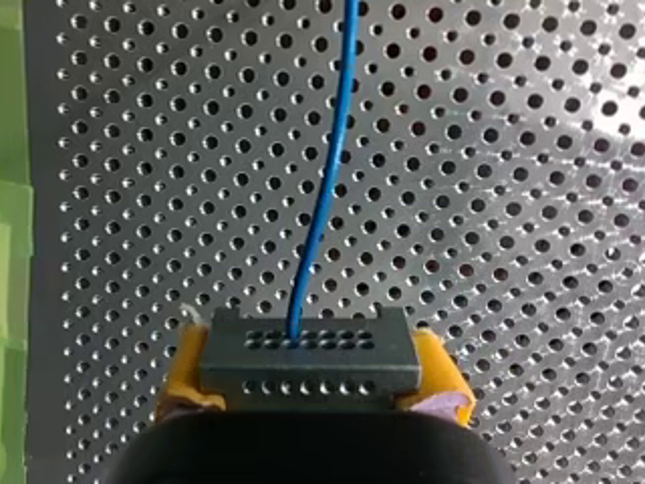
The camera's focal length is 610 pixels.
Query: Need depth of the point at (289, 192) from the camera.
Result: 0.365 m
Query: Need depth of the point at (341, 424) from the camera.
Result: 0.081 m
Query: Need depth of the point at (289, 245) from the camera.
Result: 0.373 m
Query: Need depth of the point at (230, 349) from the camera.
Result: 0.114 m
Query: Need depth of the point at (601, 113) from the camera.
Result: 0.341 m
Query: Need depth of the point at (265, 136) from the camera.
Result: 0.358 m
